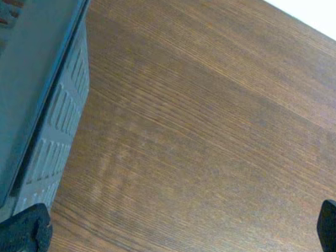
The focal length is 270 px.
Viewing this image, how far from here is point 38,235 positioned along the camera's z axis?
9.4cm

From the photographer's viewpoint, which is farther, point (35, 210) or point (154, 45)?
point (154, 45)

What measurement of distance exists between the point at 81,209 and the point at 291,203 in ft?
0.95

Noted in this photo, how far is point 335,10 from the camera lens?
384mm

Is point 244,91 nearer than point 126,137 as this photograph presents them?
No

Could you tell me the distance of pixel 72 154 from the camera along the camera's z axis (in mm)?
356

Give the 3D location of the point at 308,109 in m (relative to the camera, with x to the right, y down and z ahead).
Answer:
(0.218, -0.026, 0.408)

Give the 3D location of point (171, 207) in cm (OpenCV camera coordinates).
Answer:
(0.5, 10.8, 36.4)

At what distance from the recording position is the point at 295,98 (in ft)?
1.34

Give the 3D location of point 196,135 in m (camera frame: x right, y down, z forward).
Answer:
(0.040, 0.013, 0.381)

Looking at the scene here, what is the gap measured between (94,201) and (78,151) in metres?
0.07

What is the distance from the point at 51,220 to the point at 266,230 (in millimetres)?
283

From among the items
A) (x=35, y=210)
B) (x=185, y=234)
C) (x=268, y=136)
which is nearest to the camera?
(x=35, y=210)

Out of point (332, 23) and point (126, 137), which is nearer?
point (126, 137)

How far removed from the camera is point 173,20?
15.71 inches

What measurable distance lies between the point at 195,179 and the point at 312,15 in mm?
315

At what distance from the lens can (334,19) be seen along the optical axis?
39.9 centimetres

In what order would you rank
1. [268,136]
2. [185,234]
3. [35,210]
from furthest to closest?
[268,136], [185,234], [35,210]

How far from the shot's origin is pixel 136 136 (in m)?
0.37

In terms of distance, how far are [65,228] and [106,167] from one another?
0.09 metres

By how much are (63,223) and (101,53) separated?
22.4 centimetres

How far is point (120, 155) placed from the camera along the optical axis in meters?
0.36

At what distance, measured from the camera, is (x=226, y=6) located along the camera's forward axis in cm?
41.3
